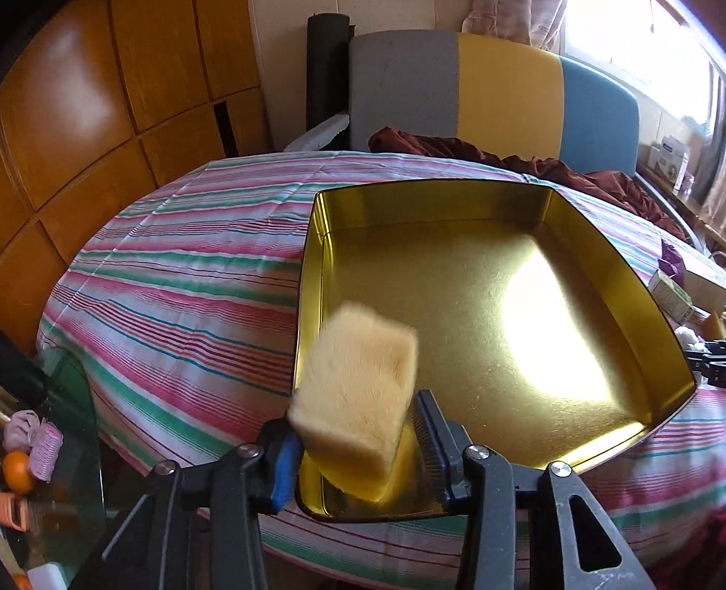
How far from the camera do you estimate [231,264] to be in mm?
289

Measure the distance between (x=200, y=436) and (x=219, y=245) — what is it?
0.238 meters

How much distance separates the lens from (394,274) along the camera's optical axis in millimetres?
252

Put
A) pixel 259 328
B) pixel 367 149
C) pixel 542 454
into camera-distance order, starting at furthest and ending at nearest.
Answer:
pixel 367 149 > pixel 259 328 > pixel 542 454

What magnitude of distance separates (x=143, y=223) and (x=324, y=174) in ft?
1.194

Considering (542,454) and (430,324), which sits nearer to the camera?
(542,454)

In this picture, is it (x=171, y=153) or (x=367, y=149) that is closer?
(x=171, y=153)

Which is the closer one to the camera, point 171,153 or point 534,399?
point 534,399

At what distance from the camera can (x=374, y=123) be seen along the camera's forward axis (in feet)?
2.904

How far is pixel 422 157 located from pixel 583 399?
0.461 meters

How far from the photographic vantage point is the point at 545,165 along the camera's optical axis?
42.7 centimetres

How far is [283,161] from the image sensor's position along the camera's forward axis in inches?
20.11

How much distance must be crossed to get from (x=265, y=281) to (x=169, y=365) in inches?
4.77

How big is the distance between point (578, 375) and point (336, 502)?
192 mm

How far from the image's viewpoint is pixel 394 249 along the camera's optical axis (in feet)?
0.913

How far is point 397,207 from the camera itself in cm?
29.6

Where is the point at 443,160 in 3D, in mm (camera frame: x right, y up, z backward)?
(143, 242, -457)

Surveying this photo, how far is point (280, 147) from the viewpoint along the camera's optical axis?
50.75 inches

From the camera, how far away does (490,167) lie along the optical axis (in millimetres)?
436

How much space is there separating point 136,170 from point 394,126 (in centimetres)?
84.0

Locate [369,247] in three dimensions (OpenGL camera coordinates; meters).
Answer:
(0.006, 0.047, -0.282)

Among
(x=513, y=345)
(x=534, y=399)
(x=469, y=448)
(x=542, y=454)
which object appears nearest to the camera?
(x=469, y=448)

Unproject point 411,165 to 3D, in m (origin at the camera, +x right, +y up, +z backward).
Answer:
(0.079, 0.216, -0.438)
